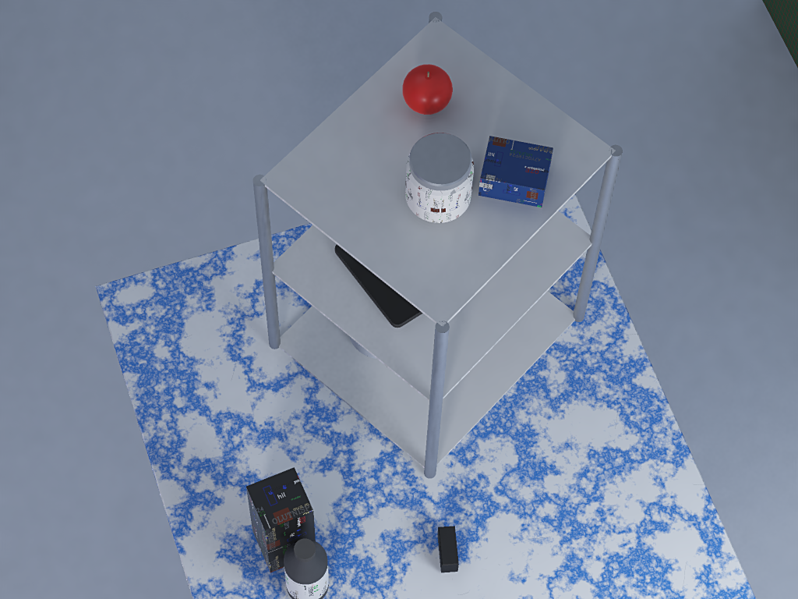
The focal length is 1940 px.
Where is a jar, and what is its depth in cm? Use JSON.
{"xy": [439, 178], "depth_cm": 244.9}
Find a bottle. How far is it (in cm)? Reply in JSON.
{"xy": [306, 570], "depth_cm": 270.6}
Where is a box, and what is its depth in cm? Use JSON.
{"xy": [280, 515], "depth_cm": 268.1}
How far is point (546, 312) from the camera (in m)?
3.028
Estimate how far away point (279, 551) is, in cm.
276.9
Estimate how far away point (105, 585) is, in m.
3.467
